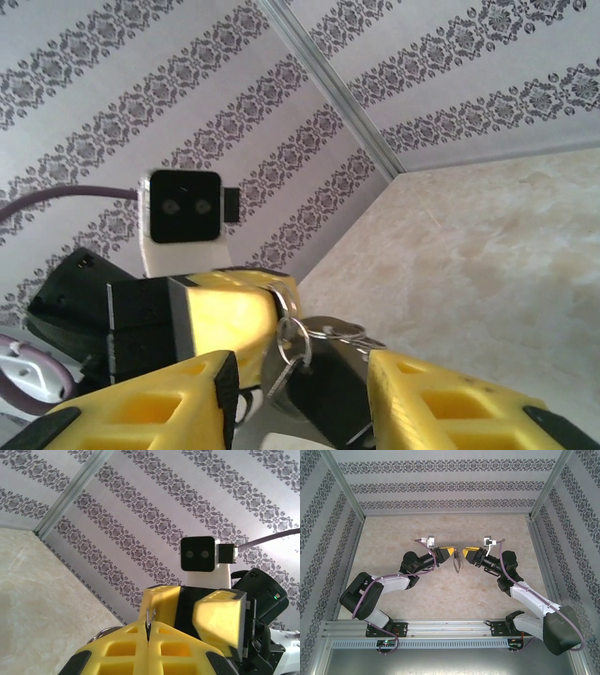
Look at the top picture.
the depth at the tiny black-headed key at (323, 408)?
11.8 cm.
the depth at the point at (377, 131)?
87.5 cm.
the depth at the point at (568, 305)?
35.3 cm.
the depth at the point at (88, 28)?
66.2 cm.
